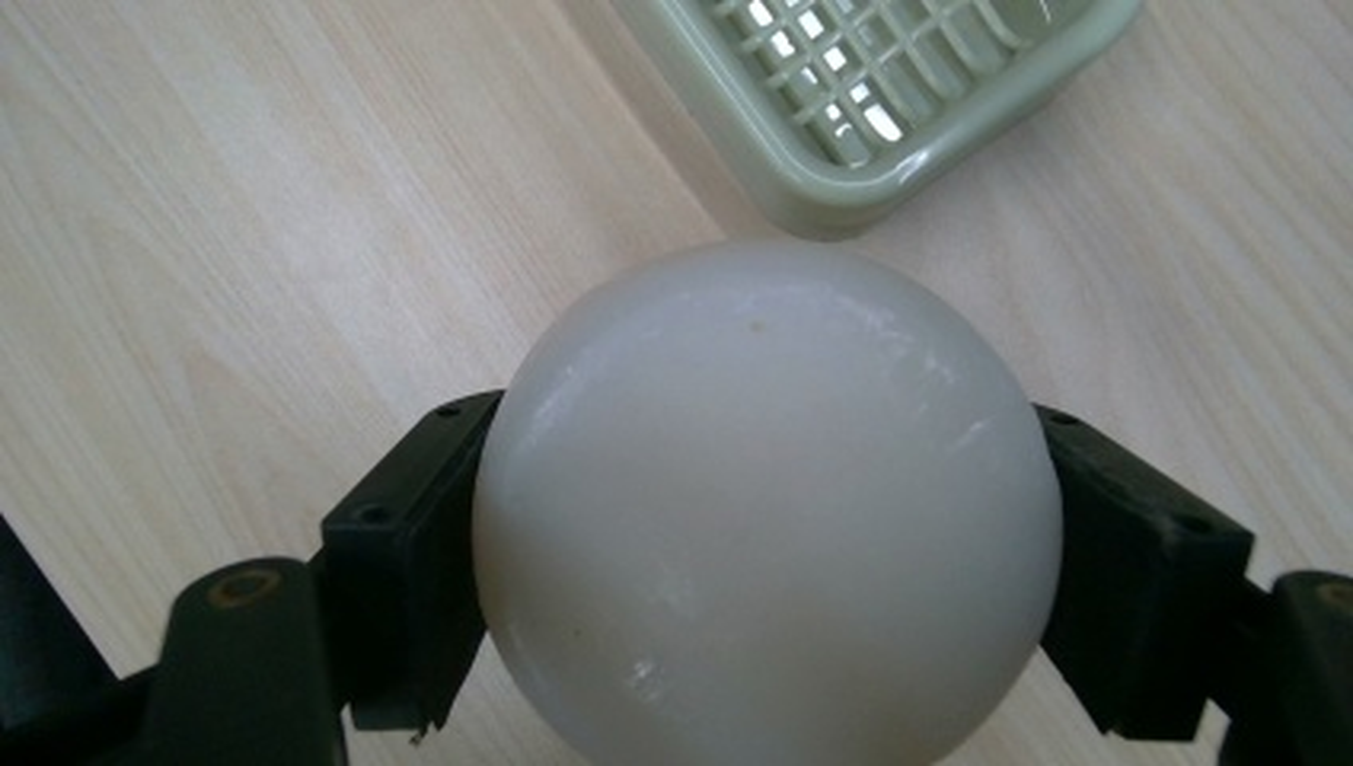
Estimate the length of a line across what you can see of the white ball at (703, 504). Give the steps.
Physical size: about 6.4 cm
Endpoints: (477, 504), (1057, 504)
Apparent size = 1057 - 477 = 580 px
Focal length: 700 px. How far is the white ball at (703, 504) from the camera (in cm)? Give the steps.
Distance from the camera = focal length * physical size / apparent size = 700 * 6.4 / 580 = 7.7 cm
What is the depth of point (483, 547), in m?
0.078
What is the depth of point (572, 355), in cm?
7.3
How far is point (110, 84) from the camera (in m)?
0.176
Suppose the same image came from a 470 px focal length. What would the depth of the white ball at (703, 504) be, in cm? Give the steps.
Distance from the camera = focal length * physical size / apparent size = 470 * 6.4 / 580 = 5.2 cm
